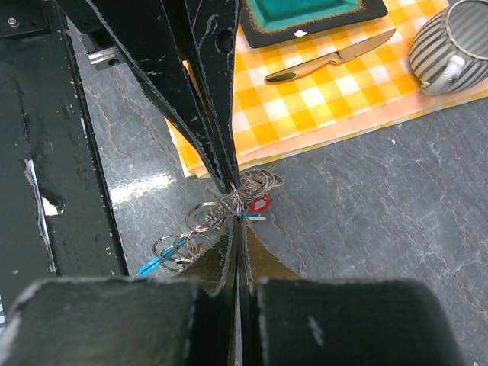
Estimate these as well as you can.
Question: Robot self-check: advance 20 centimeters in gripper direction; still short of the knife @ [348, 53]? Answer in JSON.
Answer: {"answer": true}

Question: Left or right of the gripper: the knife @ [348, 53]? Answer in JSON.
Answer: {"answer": "right"}

